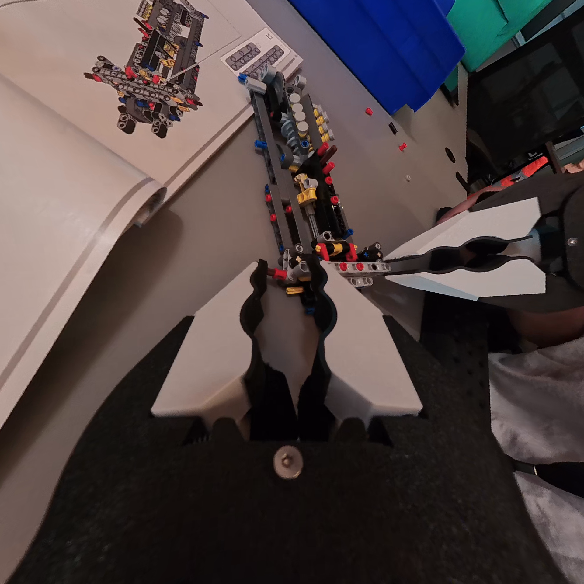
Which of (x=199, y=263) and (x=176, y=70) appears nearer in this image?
(x=199, y=263)

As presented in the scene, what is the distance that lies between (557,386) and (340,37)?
49.0 cm

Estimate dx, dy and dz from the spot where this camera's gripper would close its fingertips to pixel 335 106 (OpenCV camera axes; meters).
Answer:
(0.051, -0.204, 0.136)

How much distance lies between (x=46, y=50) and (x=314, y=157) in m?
0.16

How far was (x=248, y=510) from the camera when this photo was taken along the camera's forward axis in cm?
4.3

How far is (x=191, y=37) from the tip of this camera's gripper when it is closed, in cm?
20.2

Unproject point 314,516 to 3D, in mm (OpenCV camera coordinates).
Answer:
(4, 39, 43)

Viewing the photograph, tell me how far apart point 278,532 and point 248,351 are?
46mm

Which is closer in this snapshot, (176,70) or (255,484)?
(255,484)

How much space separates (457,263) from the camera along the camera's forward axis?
274 millimetres

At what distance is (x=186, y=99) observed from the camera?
0.17 m

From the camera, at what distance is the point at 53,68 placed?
0.417 feet

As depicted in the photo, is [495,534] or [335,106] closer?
[495,534]

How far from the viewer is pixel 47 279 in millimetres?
87

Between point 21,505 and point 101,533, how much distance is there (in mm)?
84

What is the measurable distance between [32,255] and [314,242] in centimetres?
14.2

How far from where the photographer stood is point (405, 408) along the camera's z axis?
0.210 ft

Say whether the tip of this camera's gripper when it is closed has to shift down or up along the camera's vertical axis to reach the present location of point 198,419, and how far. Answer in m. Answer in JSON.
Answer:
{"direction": "down", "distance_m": 0.046}

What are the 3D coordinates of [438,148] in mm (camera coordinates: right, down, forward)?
(274, -270, 460)

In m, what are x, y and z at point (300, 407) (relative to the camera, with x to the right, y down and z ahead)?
(0.005, 0.073, 0.154)

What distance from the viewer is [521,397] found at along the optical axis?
0.29 metres

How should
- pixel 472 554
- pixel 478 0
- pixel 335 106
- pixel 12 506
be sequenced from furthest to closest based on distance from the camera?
pixel 478 0
pixel 335 106
pixel 12 506
pixel 472 554

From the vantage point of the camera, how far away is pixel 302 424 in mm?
151

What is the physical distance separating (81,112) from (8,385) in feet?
0.45

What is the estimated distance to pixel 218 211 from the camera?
163mm

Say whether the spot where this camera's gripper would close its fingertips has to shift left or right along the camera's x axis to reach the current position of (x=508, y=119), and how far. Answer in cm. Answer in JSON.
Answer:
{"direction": "right", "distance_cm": 80.3}

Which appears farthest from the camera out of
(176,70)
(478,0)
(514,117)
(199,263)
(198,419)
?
(514,117)
